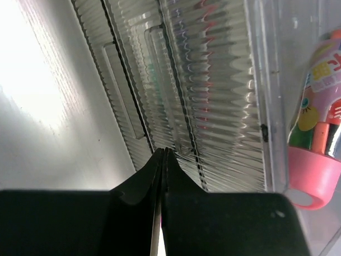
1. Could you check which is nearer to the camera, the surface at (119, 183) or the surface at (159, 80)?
surface at (159, 80)
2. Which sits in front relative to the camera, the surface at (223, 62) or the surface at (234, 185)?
surface at (223, 62)
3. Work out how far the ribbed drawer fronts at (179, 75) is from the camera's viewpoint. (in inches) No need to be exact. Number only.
4
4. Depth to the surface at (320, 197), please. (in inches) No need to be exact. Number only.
5
